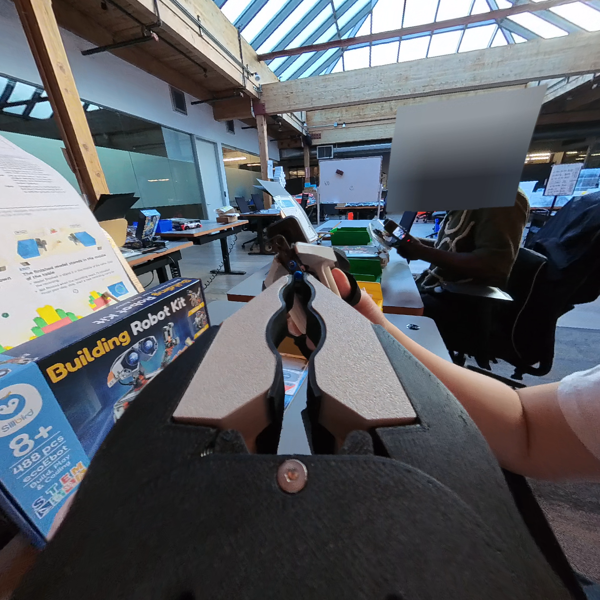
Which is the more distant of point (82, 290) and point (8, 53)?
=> Point (8, 53).
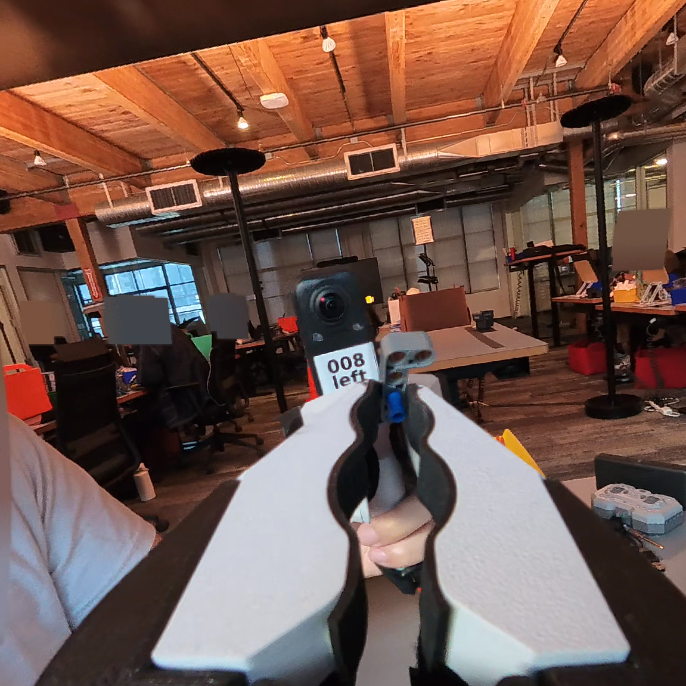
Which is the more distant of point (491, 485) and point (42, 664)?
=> Point (42, 664).
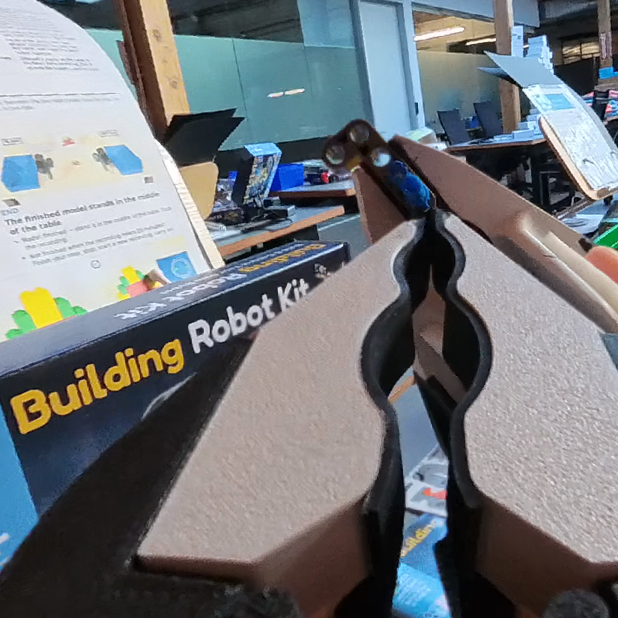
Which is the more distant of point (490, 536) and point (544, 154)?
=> Point (544, 154).
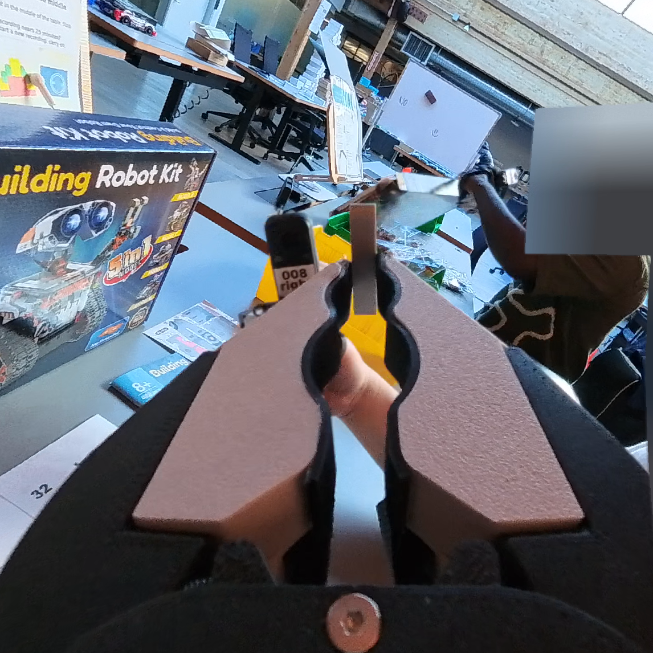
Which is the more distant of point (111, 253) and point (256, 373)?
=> Point (111, 253).
